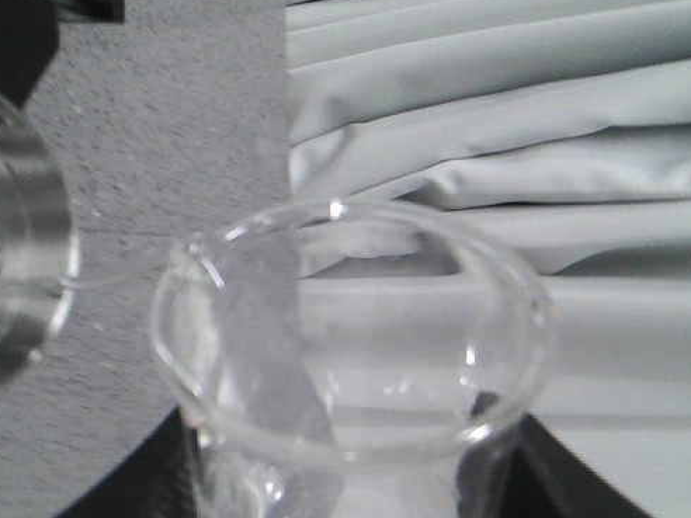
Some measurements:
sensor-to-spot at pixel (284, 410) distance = 11 cm
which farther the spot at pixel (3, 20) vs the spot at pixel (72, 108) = The spot at pixel (72, 108)
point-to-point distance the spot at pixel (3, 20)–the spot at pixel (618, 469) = 51 cm
